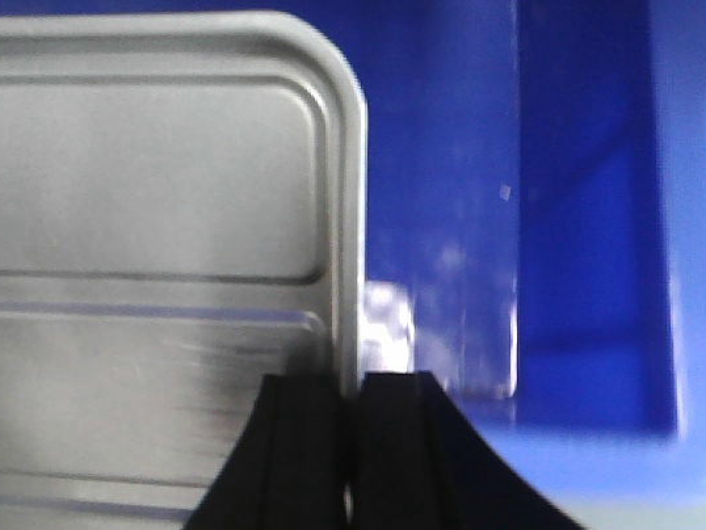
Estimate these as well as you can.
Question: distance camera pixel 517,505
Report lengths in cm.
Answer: approx. 7.4 cm

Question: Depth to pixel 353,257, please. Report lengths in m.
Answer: approx. 0.119 m

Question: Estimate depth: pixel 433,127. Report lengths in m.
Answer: approx. 0.364 m

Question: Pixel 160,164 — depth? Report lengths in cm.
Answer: approx. 12.6 cm

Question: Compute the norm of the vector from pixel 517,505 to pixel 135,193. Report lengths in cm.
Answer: approx. 9.1 cm

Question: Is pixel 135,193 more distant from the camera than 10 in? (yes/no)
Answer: no

